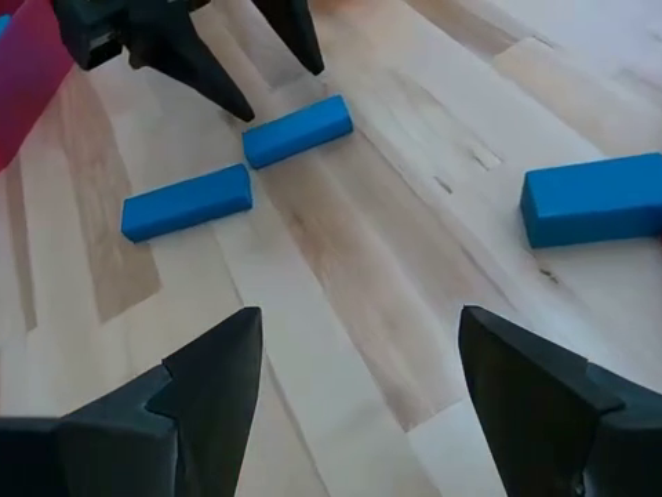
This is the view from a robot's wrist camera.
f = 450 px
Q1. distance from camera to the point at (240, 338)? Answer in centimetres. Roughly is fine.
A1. Roughly 9 centimetres from the viewpoint.

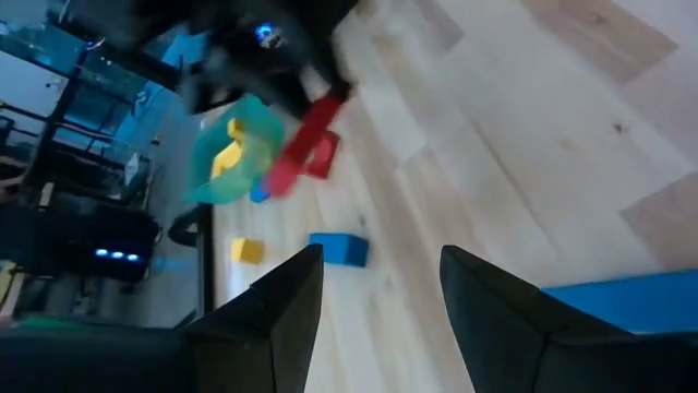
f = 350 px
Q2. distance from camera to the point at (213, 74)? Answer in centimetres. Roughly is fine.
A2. Roughly 23 centimetres from the viewpoint.

